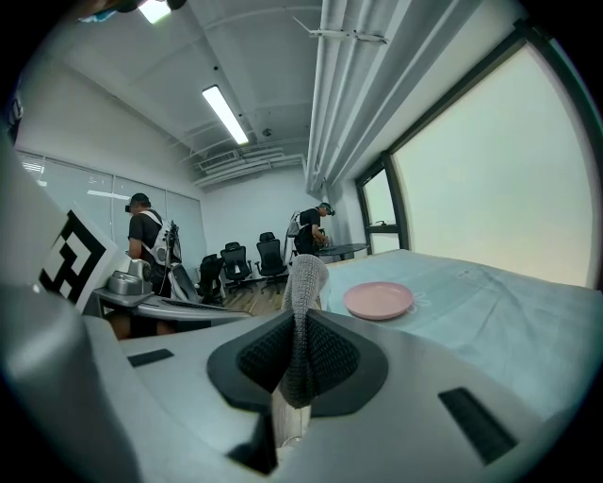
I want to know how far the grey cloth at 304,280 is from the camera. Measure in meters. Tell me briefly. Its depth is about 0.11 metres.
